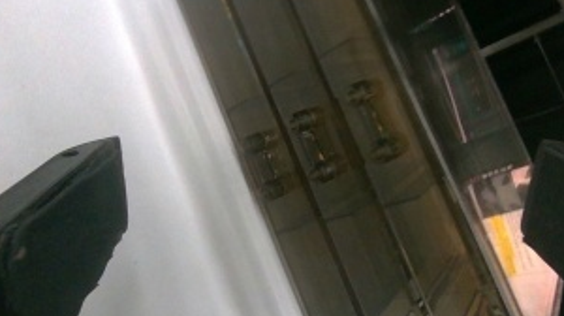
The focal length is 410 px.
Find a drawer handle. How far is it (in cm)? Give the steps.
Position in the image: (386, 145)
Edge pixels: (354, 83), (391, 159)
Apparent size = sqrt((391 - 354)^2 + (159 - 83)^2) = 85 px
True size: about 3.5 cm
Depth = focal length * true size / apparent size = 410 * 3.5 / 85 = 16.9 cm
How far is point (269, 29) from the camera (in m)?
0.199
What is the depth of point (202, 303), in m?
0.184
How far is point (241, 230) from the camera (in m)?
0.213
